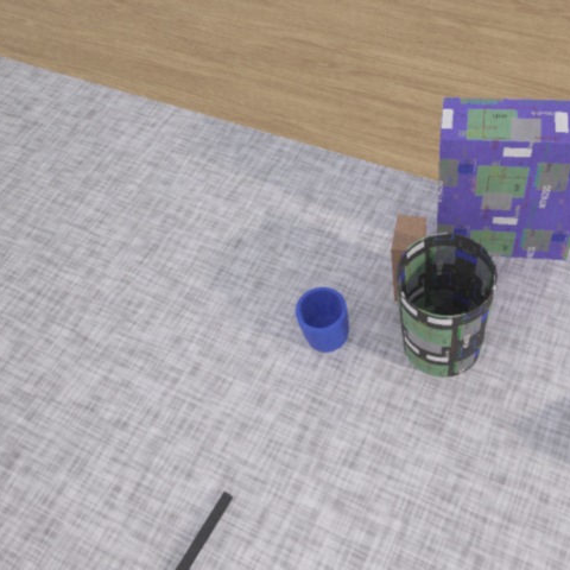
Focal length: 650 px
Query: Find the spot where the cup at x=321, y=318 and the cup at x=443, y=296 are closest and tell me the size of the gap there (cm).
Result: 6.0
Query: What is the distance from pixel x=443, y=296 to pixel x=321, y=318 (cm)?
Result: 14.7
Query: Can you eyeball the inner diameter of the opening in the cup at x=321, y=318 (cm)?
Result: 4.8
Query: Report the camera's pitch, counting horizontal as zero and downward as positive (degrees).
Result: 57
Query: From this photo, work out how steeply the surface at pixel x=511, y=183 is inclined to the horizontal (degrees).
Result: 90
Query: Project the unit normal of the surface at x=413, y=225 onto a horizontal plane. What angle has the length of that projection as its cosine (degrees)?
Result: 90
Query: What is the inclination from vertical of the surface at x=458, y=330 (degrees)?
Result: 1
